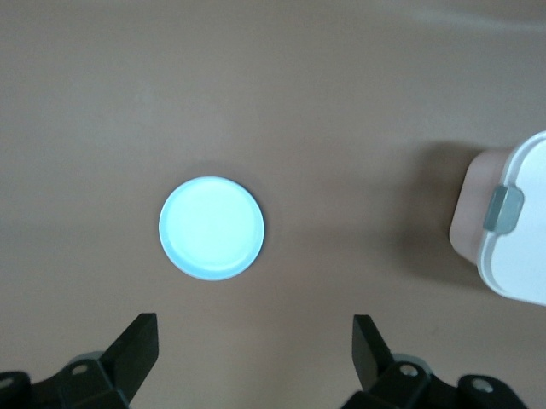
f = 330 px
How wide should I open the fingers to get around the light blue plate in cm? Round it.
19

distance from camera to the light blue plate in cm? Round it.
60

